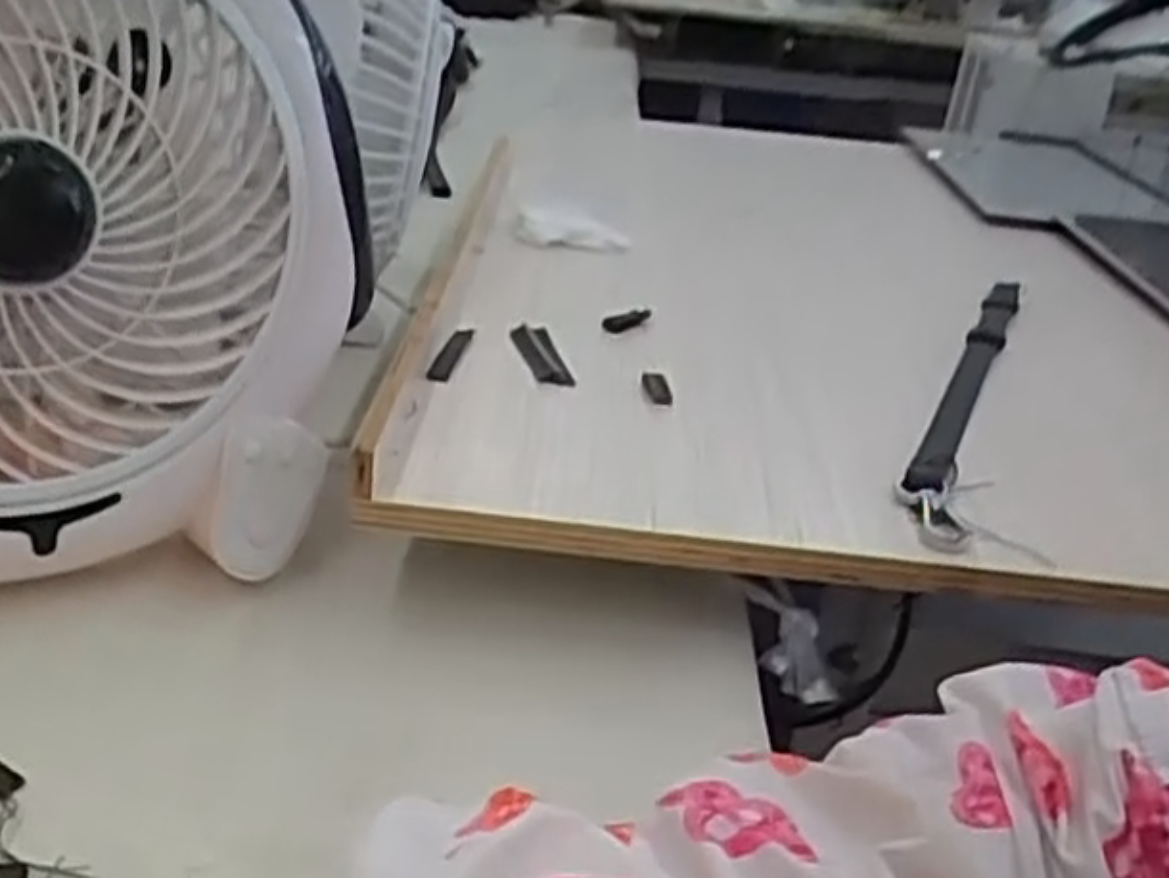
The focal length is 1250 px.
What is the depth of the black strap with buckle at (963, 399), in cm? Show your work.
Edge pixels: (1016, 282), (921, 491)
Real size ≈ 10.5 cm
Apparent size = √((1016 − 921)² + (491 − 282)²) = 230 px
Distance = focal length × real size ÷ apparent size = 1250 × 10.5 ÷ 230 = 57.1 cm
